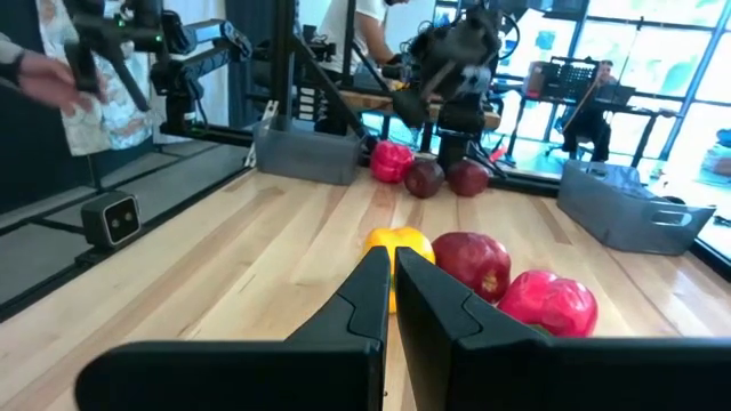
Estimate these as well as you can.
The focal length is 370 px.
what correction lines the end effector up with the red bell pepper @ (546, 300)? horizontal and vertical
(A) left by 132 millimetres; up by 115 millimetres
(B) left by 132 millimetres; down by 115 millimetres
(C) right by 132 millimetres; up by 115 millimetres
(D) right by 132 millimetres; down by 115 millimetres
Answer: D
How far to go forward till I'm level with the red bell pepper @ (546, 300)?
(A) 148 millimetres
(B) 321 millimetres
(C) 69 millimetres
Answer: A
